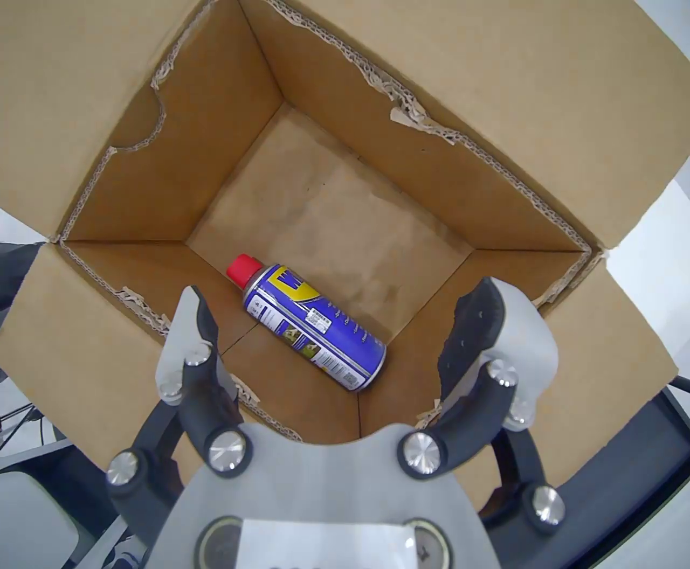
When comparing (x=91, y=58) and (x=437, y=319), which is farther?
(x=437, y=319)

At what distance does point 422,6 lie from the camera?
0.440 ft

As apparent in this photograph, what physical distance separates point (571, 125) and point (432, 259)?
18.8 cm

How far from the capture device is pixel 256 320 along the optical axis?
287mm

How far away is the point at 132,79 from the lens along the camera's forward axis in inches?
6.23

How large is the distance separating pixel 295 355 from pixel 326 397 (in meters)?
0.055

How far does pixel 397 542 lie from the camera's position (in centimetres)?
4.4

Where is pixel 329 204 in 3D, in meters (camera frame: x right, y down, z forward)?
(-0.008, -0.087, 0.311)

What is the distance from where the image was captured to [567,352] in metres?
0.160

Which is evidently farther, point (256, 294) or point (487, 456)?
point (256, 294)

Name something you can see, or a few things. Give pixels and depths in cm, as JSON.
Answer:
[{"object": "can", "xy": [314, 323], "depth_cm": 26.5}, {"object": "box", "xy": [459, 136], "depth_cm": 15.2}]

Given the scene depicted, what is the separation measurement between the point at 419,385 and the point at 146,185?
0.291 m

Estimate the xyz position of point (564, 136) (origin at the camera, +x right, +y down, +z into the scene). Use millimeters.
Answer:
(135, -82, 137)

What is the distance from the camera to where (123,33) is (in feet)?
0.487

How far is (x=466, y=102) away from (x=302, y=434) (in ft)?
0.809

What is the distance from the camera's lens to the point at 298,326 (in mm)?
265

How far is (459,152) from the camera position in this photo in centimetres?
16.2

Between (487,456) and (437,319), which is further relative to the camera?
(437,319)
